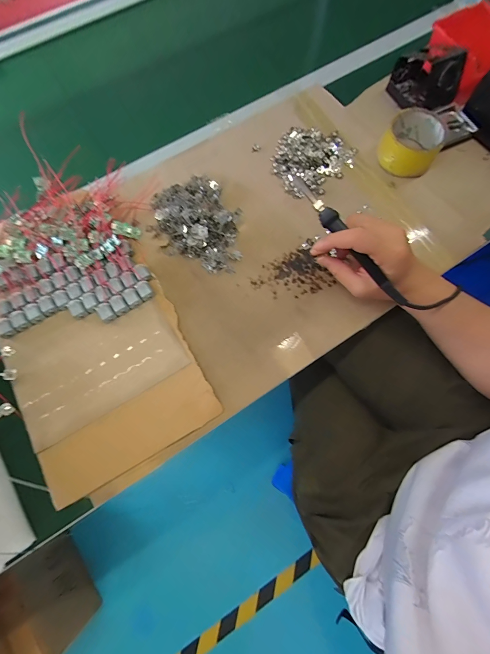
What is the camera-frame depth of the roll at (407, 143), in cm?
43.4
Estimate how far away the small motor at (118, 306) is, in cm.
38.1
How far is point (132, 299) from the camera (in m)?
0.376
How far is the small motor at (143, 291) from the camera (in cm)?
38.7
